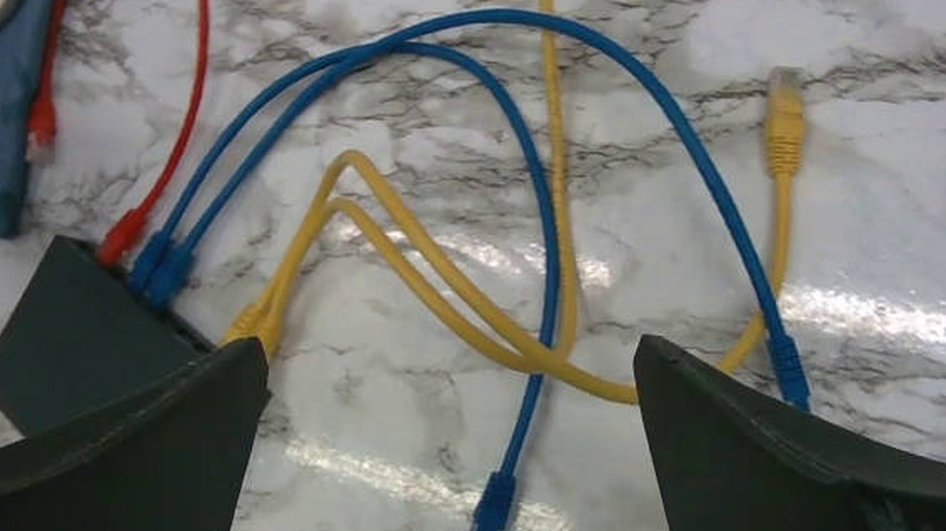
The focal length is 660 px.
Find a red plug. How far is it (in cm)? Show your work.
Position in the image: (122, 237)
Opposite edges: (99, 260), (147, 212)
Apparent size = √((147 − 99)² + (260 − 212)²) = 68 px
Actual size ≈ 3.7 cm
Distance from the camera = focal length × actual size / apparent size = 660 × 3.7 / 68 = 35.9 cm
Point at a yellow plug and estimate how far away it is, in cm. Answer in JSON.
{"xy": [786, 124], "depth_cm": 26.2}
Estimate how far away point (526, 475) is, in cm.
28.4
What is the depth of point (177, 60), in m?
0.384
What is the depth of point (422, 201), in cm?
31.9
